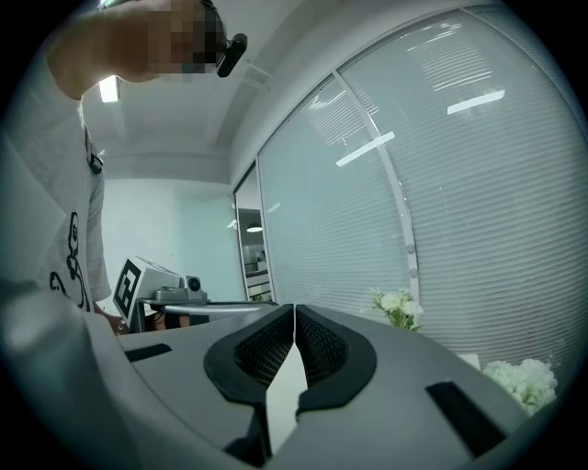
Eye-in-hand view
Based on this photo, what's the distance between point (364, 226) and point (405, 237)? (Unit: mm) Tell me briefly.

Estimated: 193 mm.

What is the depth value of point (405, 237)? (Unit: mm) Tell me briefly.

About 461 mm from the camera.

Which sits in front relative to the camera, point (414, 240) or point (364, 226)? Tell me briefly.

Point (414, 240) is closer.

Point (212, 130) is how far from the camera? (Unit: mm) Tell me briefly.

It's about 1741 mm away.

between point (403, 284) and point (198, 245) which is further from camera
Tell me briefly.

I'd go with point (198, 245).

